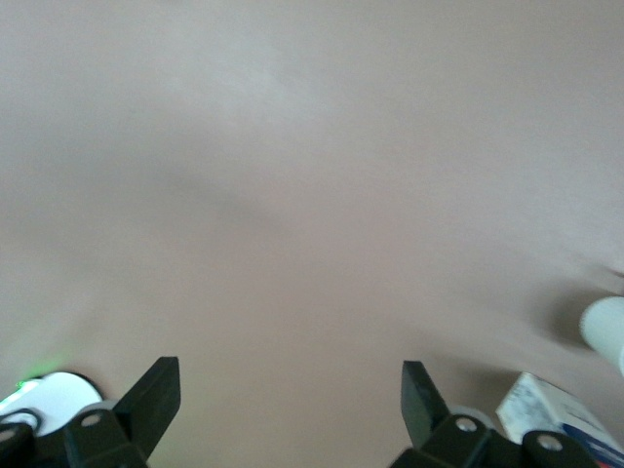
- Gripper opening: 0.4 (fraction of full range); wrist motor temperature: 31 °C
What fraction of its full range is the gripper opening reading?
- 0.4
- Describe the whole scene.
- Most of the view is a plain, slightly blurry beige-grey surface with soft shadows. Black gripper parts come in at the lower left and lower right, with a rounded white object and a green glow by the left one. On the right side are a white box-like object with blue and red markings and the rounded end of a pale object, cut off by the edge.
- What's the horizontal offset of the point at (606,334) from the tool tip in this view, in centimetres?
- right by 33.5 cm
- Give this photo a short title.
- Gripper over a pale surface
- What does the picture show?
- Two black gripper fingers reach in from the bottom of the view over a mostly bare, pale surface, with a few partly visible objects near the edges.
